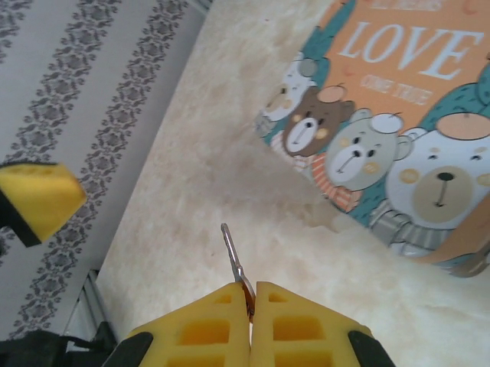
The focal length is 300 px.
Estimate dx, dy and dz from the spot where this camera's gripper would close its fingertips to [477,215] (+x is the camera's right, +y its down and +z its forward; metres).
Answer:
(0.094, -0.024, 0.027)

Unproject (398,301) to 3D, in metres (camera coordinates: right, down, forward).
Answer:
(0.099, 0.074, 0.192)

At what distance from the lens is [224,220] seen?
36.8cm

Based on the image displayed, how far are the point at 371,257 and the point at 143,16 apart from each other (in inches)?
29.15

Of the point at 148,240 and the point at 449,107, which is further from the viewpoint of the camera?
the point at 148,240

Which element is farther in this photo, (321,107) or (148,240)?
(148,240)

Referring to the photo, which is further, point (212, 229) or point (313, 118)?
point (212, 229)

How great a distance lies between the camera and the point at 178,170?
523 mm

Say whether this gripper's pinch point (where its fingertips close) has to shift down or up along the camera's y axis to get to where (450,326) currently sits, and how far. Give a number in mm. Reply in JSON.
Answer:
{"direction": "down", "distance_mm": 44}

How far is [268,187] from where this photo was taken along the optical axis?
12.89 inches

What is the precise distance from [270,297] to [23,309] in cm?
77.9

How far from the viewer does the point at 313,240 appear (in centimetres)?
25.9

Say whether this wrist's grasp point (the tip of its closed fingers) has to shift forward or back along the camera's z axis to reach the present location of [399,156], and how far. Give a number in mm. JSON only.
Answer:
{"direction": "forward", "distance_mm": 54}

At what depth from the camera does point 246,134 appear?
0.40 metres

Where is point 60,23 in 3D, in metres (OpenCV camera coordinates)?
(-0.380, -0.336, 0.614)

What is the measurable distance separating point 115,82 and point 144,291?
0.48 metres

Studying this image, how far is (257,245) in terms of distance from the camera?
30.9cm

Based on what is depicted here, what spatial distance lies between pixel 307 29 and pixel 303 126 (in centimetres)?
23.2

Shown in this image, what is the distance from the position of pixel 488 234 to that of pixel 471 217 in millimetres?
30

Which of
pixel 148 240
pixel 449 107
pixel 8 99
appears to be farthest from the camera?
pixel 8 99

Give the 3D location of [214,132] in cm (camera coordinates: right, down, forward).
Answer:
(-4.7, -8.4, 47.0)

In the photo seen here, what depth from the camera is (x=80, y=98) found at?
652mm

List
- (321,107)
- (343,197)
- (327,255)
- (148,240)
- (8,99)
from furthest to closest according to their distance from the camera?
(8,99) → (148,240) → (327,255) → (321,107) → (343,197)

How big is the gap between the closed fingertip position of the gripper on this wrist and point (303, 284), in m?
0.17

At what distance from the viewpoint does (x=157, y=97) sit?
746 mm

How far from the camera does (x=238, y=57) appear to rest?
0.50m

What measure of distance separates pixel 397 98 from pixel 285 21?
1.057ft
